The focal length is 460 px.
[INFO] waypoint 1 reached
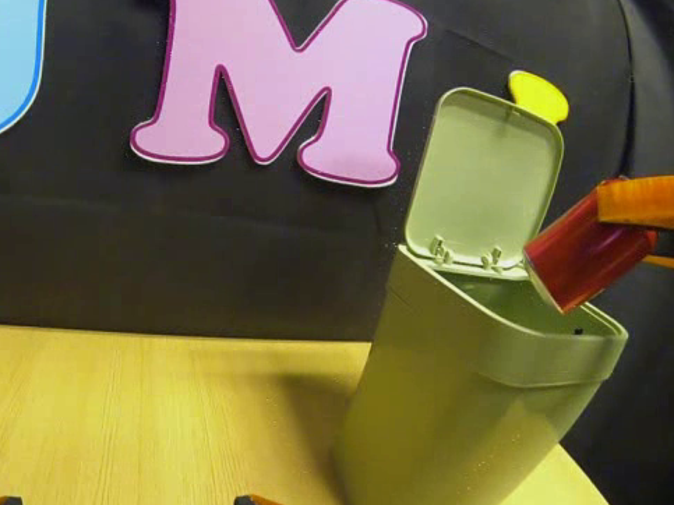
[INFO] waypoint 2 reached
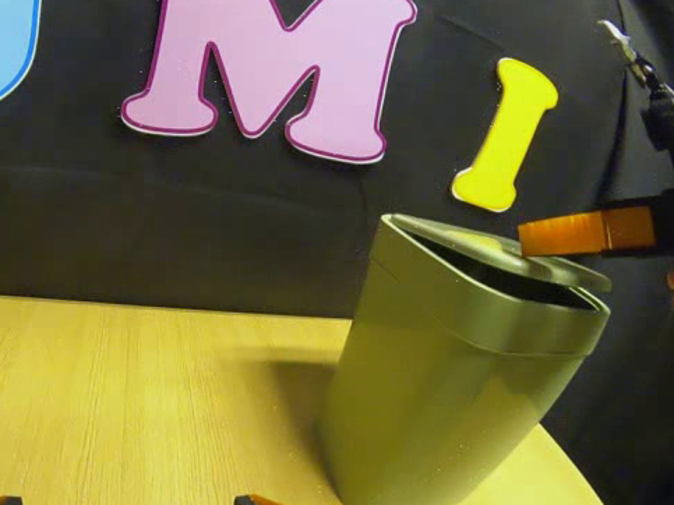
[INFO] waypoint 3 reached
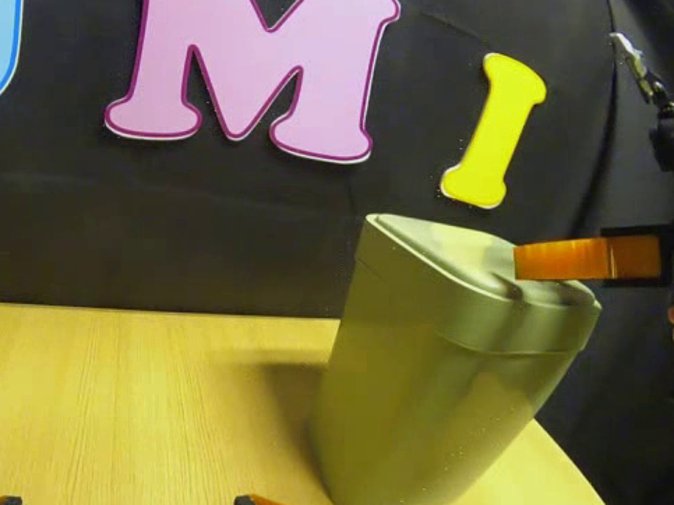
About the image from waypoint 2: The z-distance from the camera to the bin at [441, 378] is 0.332 meters.
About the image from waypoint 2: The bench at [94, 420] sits 0.388 meters from the camera.
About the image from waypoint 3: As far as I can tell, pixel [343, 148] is 0.586 meters from the camera.
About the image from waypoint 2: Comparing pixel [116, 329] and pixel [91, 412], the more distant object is pixel [116, 329].
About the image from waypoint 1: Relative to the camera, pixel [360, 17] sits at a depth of 0.498 meters.
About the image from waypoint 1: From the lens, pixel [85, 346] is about 0.548 meters away.
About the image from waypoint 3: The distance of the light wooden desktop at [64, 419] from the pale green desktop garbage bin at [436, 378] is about 0.378 meters.
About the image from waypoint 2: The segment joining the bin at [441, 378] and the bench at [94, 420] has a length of 0.353 meters.
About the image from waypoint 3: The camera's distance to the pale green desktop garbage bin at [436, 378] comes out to 0.326 meters.
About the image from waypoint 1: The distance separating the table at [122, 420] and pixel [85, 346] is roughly 0.179 meters.
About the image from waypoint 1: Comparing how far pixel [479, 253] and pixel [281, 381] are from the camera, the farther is pixel [281, 381].
